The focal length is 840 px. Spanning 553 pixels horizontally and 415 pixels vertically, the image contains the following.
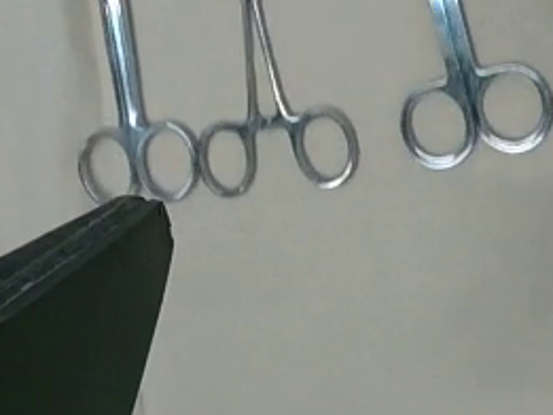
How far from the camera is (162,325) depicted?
1.141 feet

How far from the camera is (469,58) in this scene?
26.3 centimetres

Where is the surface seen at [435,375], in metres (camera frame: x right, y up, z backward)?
(0.055, -0.058, -0.293)

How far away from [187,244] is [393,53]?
0.11m

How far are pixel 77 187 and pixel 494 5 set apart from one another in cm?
18.8

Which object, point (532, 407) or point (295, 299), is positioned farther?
point (295, 299)

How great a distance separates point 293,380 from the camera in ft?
1.06

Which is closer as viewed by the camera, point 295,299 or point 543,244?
point 543,244

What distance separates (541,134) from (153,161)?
5.98 inches

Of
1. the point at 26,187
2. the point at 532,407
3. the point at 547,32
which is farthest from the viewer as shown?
the point at 26,187

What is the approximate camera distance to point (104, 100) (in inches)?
13.38

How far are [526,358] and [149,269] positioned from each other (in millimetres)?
168

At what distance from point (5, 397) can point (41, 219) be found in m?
0.28

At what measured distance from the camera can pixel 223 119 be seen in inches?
12.39

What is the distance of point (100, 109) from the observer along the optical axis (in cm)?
34.2

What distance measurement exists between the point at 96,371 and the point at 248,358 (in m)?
0.21

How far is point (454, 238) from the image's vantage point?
0.28m

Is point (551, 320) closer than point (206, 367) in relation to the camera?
Yes

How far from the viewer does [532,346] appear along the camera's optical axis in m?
0.27

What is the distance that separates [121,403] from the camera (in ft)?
0.45

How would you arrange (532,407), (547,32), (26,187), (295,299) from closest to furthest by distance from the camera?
(547,32) → (532,407) → (295,299) → (26,187)

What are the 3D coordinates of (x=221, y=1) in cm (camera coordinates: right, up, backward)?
(-2.0, 7.6, -30.5)

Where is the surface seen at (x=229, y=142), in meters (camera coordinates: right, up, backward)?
(-0.017, 0.024, -0.315)
